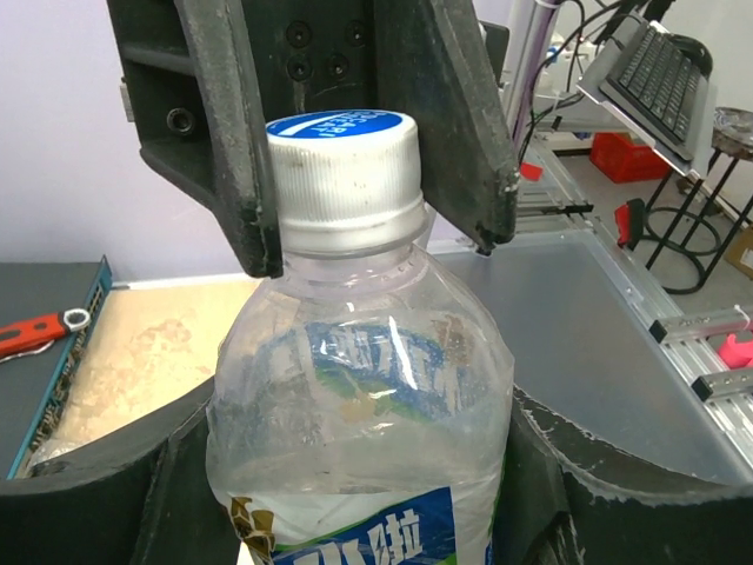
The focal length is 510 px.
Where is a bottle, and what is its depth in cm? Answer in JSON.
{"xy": [359, 409], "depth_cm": 9.0}
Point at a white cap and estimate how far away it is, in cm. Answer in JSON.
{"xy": [346, 153], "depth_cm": 8.4}
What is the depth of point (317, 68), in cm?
13.3
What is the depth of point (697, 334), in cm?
82.6
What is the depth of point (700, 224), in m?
2.38
